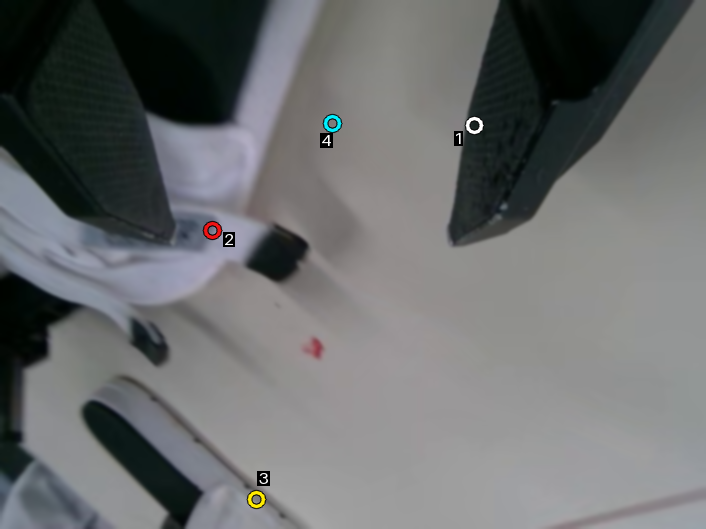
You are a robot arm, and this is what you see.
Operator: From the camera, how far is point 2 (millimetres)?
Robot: 154 mm
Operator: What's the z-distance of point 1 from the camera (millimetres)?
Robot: 82 mm
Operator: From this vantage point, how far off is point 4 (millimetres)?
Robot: 131 mm
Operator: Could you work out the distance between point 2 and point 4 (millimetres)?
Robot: 58 mm
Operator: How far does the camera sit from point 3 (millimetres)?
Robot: 310 mm
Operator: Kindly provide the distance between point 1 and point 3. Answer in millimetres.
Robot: 314 mm
